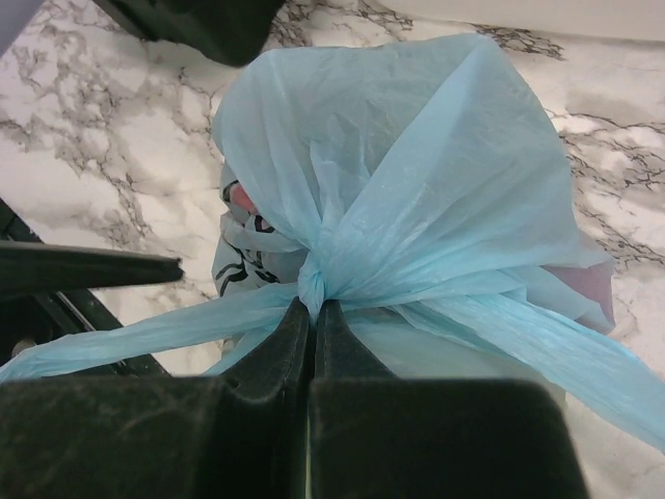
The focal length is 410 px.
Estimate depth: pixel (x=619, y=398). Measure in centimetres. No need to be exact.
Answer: approx. 12 cm
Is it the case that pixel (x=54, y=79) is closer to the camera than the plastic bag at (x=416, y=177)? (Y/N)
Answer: N
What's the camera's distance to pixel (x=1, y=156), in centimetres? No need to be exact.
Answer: approx. 44 cm
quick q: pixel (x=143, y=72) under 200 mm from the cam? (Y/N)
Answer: N
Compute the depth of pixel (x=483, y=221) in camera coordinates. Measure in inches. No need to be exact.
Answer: approx. 5 in
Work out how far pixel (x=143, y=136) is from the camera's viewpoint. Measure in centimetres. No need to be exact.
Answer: approx. 39 cm
